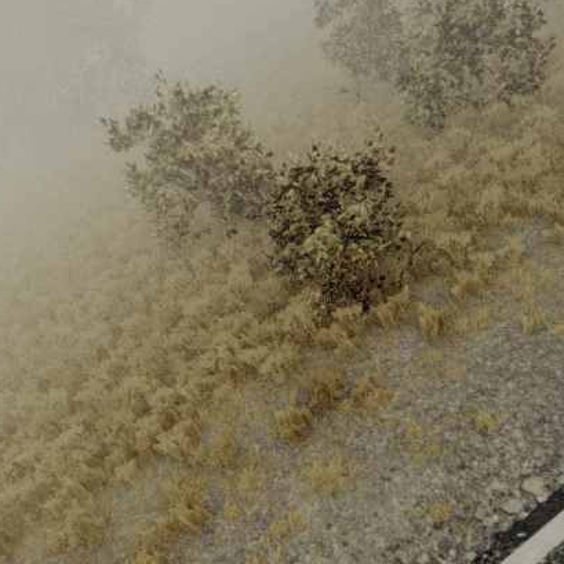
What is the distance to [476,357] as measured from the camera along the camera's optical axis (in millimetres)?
5694

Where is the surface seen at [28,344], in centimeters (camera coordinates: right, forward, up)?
(-594, 1005, -147)

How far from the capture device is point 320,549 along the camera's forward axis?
4417 millimetres

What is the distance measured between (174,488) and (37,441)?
3343 mm

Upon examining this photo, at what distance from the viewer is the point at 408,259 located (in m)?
7.87

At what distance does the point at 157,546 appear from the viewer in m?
4.91

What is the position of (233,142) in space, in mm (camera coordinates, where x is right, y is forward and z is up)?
(-1009, 9163, 2831)

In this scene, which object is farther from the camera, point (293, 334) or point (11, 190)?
point (11, 190)

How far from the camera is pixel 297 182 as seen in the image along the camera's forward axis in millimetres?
6841

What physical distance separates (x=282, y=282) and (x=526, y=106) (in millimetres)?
8221

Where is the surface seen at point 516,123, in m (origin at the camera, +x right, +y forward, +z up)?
(5.18, 10.16, 3.49)

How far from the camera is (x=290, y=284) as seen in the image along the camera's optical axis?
27.5ft

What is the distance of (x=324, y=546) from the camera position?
14.5 feet

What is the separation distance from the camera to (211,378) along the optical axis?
7184 mm

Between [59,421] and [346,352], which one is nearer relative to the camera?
[346,352]

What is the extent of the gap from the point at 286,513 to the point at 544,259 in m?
5.17

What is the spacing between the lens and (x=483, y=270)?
655 centimetres

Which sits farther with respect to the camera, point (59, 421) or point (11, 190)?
point (11, 190)

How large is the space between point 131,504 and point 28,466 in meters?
2.64

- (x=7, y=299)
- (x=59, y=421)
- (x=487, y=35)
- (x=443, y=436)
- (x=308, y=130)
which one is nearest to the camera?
(x=443, y=436)

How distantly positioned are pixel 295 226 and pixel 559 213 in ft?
13.6

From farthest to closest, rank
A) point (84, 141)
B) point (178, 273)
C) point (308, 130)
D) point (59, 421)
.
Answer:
1. point (84, 141)
2. point (308, 130)
3. point (178, 273)
4. point (59, 421)
